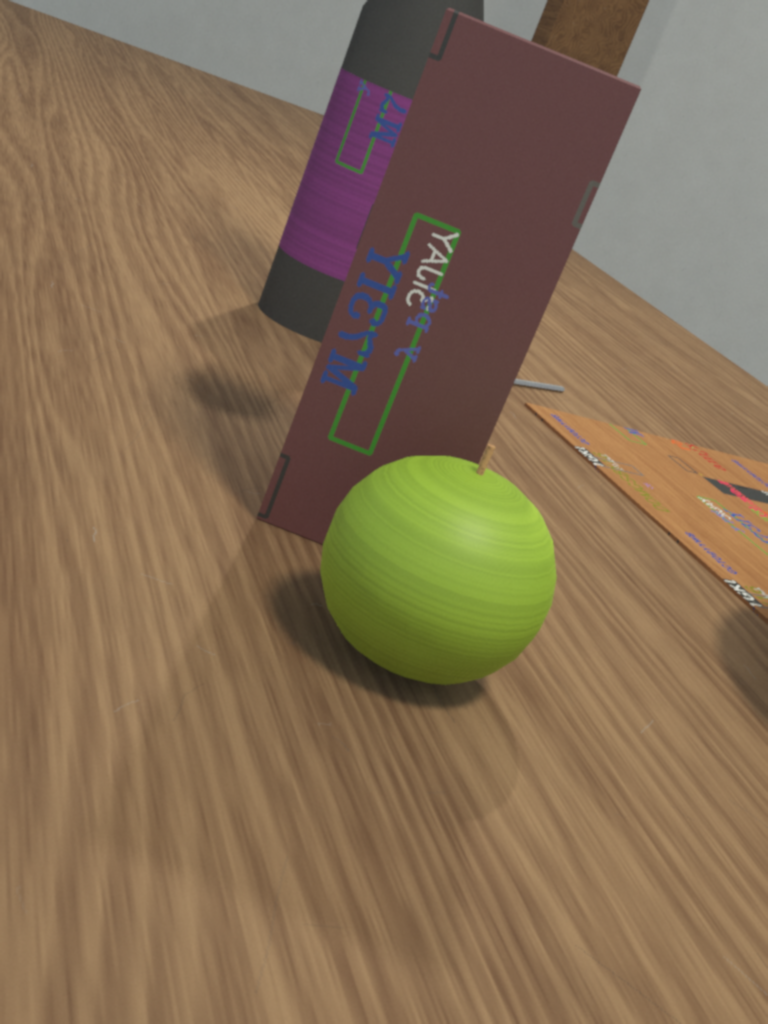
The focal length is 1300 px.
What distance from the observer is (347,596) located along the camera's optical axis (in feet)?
1.341

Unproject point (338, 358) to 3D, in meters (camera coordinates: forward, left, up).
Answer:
(0.482, 0.017, 0.057)

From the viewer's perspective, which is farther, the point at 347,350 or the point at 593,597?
the point at 593,597

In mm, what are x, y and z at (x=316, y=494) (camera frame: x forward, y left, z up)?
(500, 26, 7)

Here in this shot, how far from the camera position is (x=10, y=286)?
0.658 meters

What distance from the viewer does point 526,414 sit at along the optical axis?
812 millimetres

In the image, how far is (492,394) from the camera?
481 mm

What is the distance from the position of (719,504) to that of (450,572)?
427 millimetres

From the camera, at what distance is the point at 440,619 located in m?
0.396

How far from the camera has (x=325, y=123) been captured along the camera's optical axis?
761mm

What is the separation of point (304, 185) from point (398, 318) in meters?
0.327

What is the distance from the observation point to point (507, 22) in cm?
352.5

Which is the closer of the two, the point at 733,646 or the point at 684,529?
the point at 733,646

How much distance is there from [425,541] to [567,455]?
0.380 meters

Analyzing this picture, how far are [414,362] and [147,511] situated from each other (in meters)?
0.112

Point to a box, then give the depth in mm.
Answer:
(450, 264), 466 mm

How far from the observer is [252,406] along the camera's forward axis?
2.062ft

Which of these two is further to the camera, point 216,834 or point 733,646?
point 733,646
